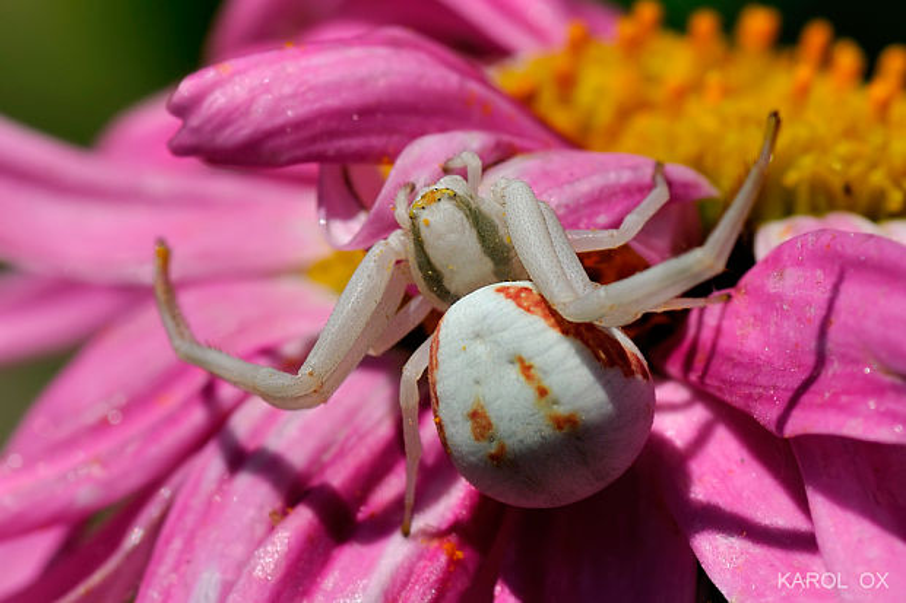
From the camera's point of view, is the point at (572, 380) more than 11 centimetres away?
No
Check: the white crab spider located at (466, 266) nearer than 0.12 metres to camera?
Yes
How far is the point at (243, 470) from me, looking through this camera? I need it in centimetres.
6.2 centimetres
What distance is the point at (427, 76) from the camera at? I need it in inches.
2.5 inches
